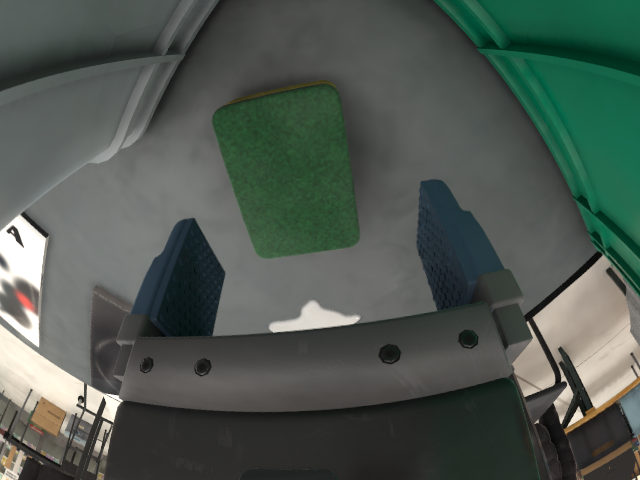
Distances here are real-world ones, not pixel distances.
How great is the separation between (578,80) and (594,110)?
0.016 metres

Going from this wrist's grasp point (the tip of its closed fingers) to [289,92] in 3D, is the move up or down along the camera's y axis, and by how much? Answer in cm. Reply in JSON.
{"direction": "up", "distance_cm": 6.5}

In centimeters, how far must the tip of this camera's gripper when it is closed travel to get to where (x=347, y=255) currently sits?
9.6

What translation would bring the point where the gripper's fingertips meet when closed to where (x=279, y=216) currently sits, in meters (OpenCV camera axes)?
(-0.018, -0.010, 0.035)

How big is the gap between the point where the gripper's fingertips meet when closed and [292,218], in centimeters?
3.9

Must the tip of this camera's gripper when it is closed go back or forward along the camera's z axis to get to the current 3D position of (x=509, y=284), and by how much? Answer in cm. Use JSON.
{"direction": "back", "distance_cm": 6.1}

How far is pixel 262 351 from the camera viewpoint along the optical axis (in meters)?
0.065

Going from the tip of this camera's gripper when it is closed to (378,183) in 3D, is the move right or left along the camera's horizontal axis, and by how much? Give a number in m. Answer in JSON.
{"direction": "right", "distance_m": 0.042}

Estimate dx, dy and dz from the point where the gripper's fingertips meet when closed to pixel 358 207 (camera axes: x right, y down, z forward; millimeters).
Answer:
(30, -18, 68)

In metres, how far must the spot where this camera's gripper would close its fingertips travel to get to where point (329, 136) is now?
0.048

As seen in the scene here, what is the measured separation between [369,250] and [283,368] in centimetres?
16.6

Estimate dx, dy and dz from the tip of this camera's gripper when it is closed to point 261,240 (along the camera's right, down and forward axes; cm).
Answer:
(-3.0, 0.4, 4.5)

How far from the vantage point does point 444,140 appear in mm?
171

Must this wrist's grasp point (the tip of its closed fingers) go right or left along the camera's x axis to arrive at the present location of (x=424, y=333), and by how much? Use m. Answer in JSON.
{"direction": "right", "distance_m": 0.027}

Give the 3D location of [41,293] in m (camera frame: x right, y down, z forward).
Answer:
(-0.348, 0.067, 0.259)

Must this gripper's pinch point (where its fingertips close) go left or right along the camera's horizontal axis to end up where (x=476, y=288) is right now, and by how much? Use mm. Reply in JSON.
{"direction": "right", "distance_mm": 48}

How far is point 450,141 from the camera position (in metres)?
0.172

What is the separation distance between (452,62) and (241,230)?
177 millimetres

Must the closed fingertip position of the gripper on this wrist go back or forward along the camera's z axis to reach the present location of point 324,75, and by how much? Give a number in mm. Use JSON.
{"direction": "forward", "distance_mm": 20}

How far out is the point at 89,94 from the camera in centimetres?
8.1
